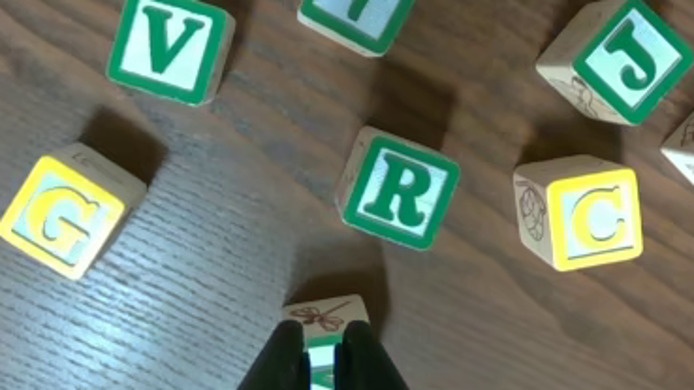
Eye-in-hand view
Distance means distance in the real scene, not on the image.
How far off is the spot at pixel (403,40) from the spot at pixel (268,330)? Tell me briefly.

Just about 4.6 inches.

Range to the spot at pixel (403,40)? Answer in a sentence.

I'd say 8.3 inches.

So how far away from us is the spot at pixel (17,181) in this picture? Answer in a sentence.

Its depth is about 8.2 inches.

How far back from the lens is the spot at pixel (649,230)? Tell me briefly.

Estimated at 9.2 inches.

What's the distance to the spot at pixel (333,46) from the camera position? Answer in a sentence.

It's about 8.3 inches away.

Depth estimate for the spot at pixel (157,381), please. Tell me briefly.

About 9.0 inches.

